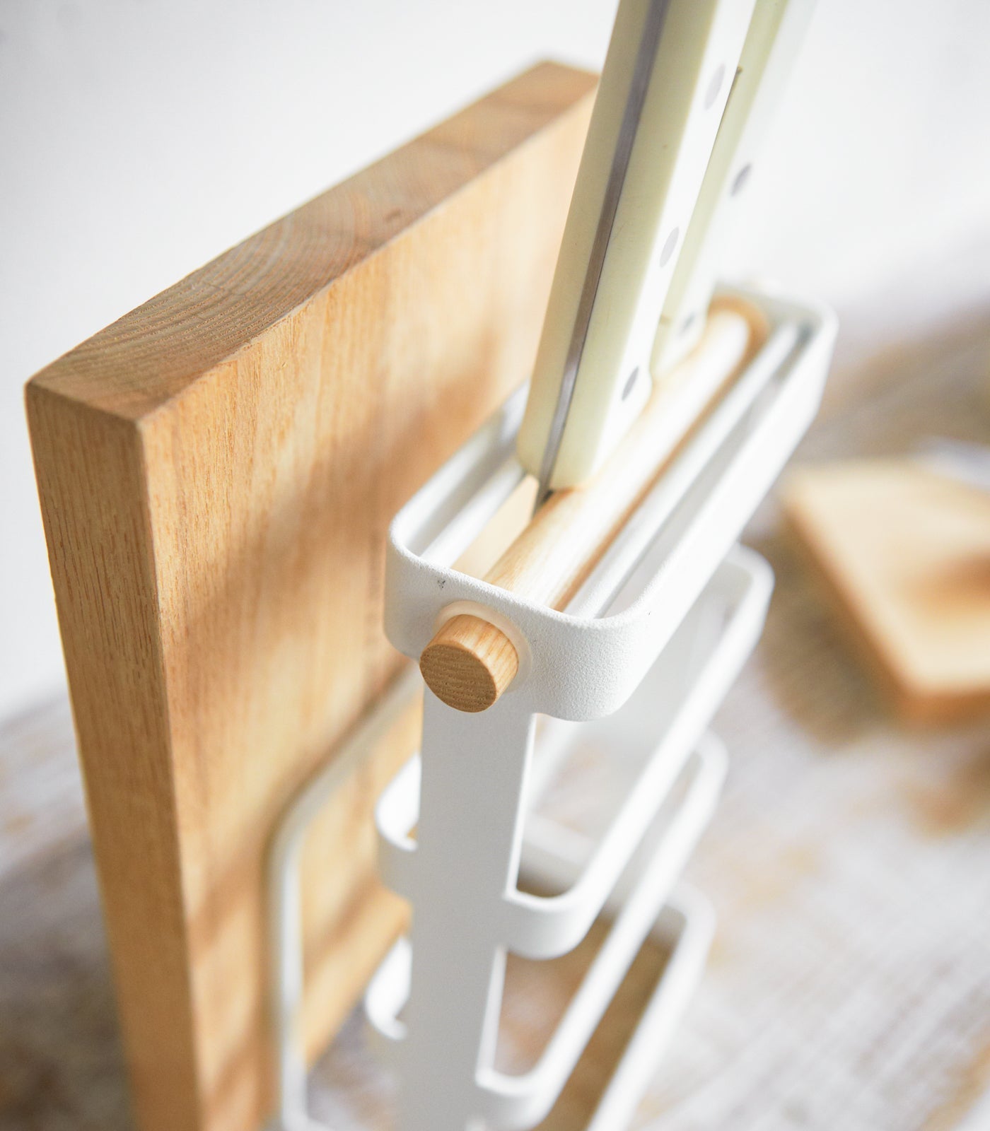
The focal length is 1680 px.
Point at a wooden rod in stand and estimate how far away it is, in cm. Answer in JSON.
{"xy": [583, 519], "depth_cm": 32.0}
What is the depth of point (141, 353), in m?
0.293
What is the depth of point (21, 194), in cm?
40.9
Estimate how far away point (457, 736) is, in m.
0.319
